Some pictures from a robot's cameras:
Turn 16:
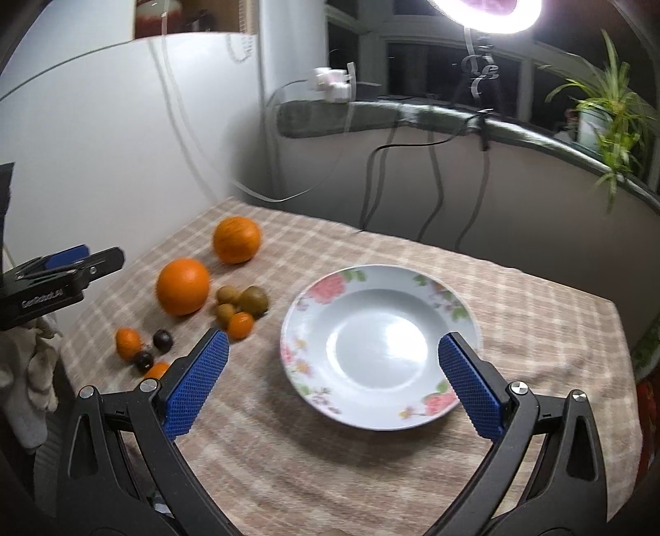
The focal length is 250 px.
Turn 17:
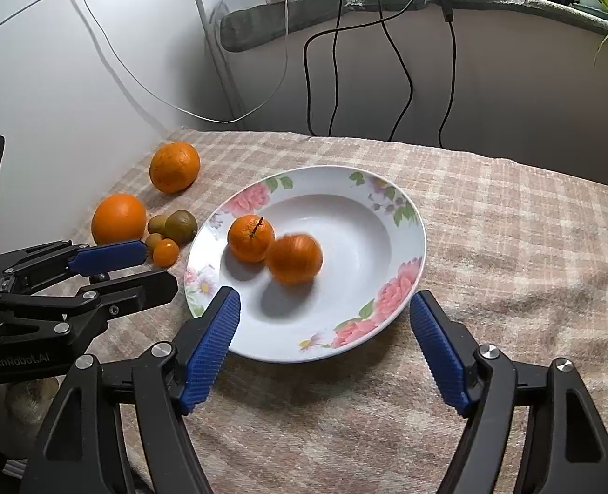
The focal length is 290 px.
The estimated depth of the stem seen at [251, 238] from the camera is twenty-one centimetres.
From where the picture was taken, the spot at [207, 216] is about thirty centimetres away.
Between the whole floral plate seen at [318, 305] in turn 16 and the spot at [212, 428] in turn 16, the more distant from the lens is the whole floral plate seen at [318, 305] in turn 16.
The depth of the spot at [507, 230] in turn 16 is forty centimetres.
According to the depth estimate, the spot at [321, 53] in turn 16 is sixty-one centimetres from the camera.
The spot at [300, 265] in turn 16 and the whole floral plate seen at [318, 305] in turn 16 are ten centimetres apart.
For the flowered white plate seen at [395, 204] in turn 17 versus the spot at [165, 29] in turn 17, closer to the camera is the flowered white plate seen at [395, 204] in turn 17.
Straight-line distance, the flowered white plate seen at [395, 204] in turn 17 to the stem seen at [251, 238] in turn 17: eleven centimetres.
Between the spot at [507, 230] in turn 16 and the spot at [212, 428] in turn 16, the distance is fifty-three centimetres.
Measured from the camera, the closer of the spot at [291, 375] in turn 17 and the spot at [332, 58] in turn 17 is the spot at [291, 375] in turn 17.
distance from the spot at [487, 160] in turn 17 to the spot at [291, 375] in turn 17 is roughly twenty-nine centimetres
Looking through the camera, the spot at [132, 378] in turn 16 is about eighteen centimetres away.
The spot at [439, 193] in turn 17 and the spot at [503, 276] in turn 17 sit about eleven centimetres from each other.
